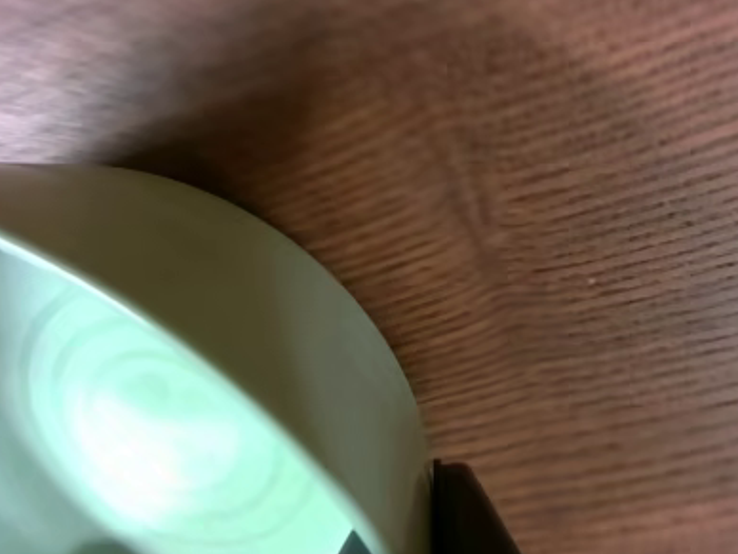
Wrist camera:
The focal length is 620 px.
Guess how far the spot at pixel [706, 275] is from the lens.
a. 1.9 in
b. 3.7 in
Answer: b.
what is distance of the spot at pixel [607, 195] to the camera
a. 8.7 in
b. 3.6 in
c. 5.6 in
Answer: b.
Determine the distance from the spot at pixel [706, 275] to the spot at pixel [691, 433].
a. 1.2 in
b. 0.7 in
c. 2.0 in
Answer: a.
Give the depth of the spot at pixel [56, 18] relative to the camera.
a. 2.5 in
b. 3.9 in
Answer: b.
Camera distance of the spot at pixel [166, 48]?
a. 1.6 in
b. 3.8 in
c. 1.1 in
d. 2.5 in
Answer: b.
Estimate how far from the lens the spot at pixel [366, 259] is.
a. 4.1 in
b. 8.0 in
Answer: a.
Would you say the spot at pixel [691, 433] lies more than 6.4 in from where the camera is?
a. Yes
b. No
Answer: b.
